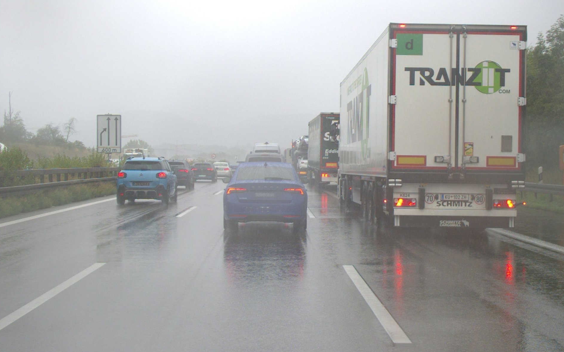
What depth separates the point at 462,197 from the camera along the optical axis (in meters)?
19.0

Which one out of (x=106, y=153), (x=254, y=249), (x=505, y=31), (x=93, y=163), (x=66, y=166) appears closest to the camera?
(x=505, y=31)

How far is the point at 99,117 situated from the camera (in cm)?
5304

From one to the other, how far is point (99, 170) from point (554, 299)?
123ft

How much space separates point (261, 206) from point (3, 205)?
328 inches

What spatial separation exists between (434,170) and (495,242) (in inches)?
1311

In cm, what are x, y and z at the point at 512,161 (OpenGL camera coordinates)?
(427, 26, -1884)

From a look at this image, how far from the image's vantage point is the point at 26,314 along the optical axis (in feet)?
32.1

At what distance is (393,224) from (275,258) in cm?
270

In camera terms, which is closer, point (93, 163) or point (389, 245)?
point (389, 245)

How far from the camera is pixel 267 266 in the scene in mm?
20285

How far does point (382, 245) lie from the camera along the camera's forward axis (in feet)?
61.8

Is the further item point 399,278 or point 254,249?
point 254,249

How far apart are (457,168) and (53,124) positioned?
3698cm

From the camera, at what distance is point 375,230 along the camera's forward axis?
18.9m

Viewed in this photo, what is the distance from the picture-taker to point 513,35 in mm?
18830

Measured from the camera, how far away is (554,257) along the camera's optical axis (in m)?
18.7

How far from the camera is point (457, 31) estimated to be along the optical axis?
18850 millimetres

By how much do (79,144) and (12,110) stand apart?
3767 millimetres

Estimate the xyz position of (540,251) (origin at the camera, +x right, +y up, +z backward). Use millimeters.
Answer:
(4752, -1372, -18730)

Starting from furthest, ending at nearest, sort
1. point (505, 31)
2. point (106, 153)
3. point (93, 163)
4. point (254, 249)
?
point (106, 153)
point (93, 163)
point (254, 249)
point (505, 31)

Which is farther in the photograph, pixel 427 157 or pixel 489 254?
pixel 489 254

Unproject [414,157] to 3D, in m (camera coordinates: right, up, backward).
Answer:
(2.45, 0.35, -18.89)
